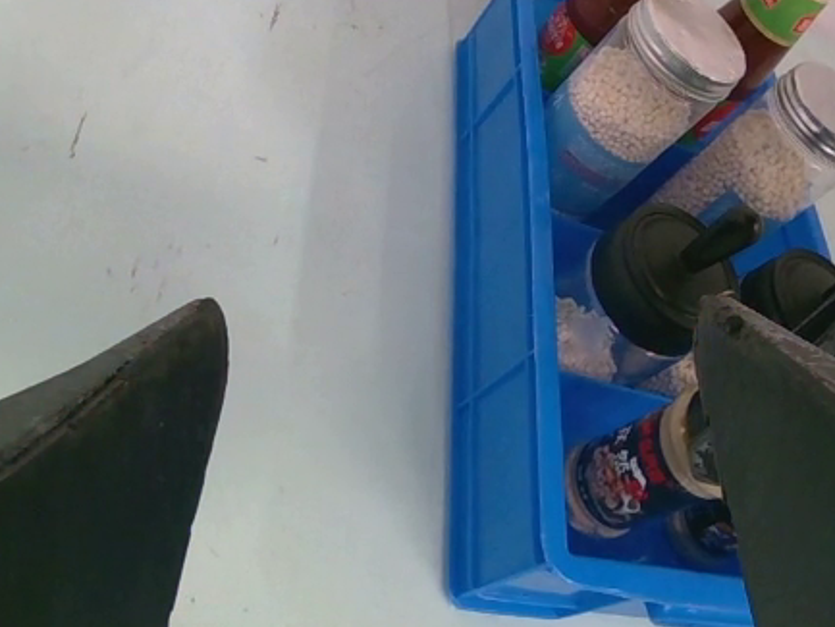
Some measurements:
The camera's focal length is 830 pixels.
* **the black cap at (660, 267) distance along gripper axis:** 11.9 centimetres
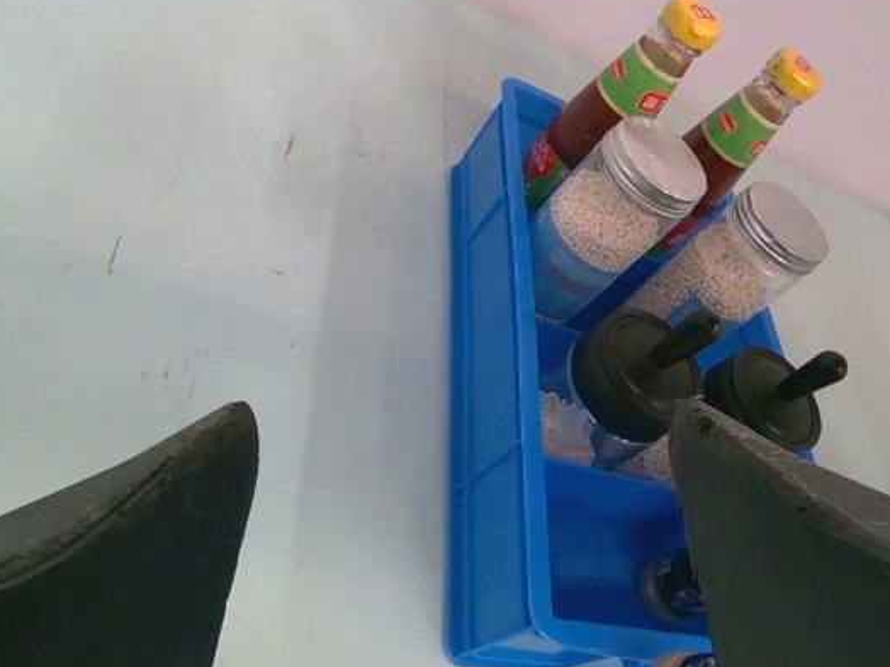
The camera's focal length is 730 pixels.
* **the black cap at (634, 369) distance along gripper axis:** 12.0 centimetres
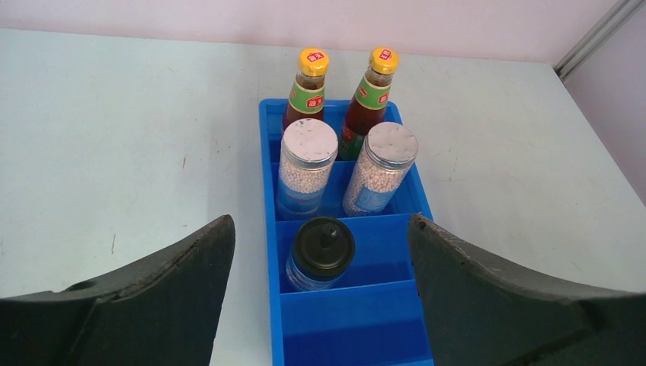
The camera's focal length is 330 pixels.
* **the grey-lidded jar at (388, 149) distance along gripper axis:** 16.8 centimetres
